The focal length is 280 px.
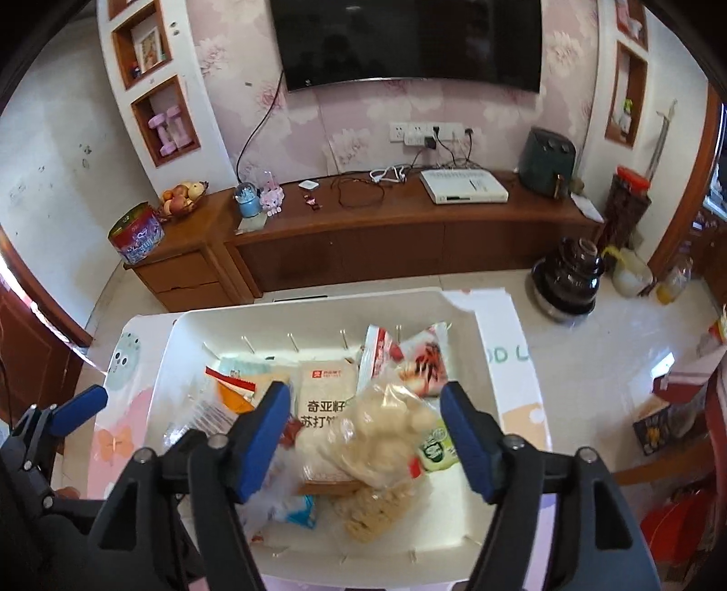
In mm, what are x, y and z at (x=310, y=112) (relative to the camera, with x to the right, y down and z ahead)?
(-231, -855, 940)

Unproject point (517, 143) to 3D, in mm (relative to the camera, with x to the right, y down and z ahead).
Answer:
(754, -838, 1030)

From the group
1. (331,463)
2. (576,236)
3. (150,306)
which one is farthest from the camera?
(150,306)

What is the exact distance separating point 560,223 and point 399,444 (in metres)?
1.240

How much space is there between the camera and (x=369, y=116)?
976 millimetres

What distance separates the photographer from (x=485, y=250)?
43.86 inches

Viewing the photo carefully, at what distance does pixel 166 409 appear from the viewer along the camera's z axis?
0.722 ft

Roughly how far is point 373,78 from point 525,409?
3.795ft

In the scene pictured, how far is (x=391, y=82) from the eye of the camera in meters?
0.845

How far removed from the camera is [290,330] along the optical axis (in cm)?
29.3

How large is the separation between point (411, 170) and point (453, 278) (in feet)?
1.778

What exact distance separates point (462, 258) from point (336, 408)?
107.9 centimetres

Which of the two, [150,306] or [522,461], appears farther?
[150,306]

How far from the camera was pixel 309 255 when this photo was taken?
1.110 meters

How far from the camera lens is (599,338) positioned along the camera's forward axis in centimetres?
95.8

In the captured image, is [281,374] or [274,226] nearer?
[281,374]

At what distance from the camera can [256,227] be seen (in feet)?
3.352
